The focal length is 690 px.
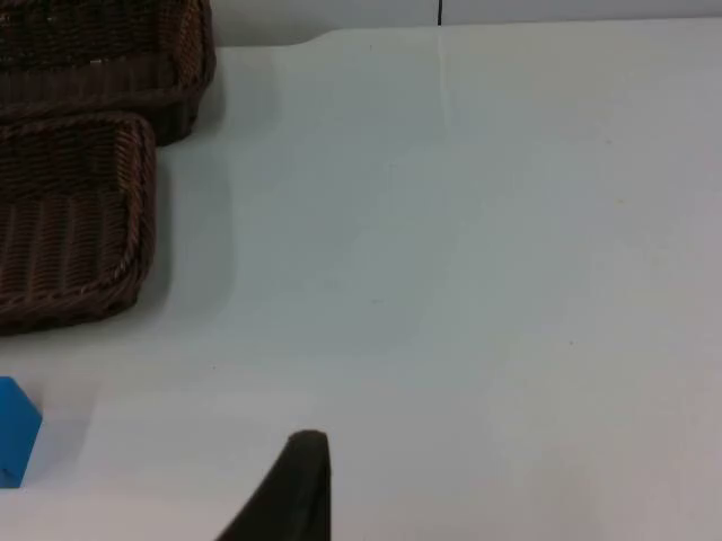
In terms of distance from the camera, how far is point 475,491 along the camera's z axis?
0.400 metres

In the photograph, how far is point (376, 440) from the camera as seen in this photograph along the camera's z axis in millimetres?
423

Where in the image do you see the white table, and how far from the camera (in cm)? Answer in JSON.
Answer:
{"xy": [473, 259], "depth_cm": 51.5}

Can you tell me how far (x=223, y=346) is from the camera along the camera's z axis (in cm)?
47.2

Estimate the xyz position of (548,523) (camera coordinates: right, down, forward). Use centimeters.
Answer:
(10.5, 13.1, 38.7)

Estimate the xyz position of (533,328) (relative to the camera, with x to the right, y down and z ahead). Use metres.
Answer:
(0.119, 0.026, 0.472)

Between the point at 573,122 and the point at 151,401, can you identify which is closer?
the point at 151,401

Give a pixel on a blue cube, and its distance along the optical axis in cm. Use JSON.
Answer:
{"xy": [17, 445], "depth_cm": 41.1}

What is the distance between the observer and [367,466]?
1.353 feet

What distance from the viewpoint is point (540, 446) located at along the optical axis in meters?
0.416

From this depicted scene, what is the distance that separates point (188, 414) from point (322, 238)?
173mm

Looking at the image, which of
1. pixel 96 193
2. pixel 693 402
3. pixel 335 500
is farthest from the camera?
pixel 96 193

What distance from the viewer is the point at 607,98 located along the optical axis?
63.7cm

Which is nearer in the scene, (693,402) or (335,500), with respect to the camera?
(335,500)

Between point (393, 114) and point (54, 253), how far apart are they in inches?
12.36

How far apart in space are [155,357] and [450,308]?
0.207 m

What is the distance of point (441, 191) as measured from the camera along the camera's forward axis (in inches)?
22.26

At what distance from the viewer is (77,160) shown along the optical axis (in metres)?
0.550

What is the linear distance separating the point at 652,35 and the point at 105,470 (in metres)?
0.647
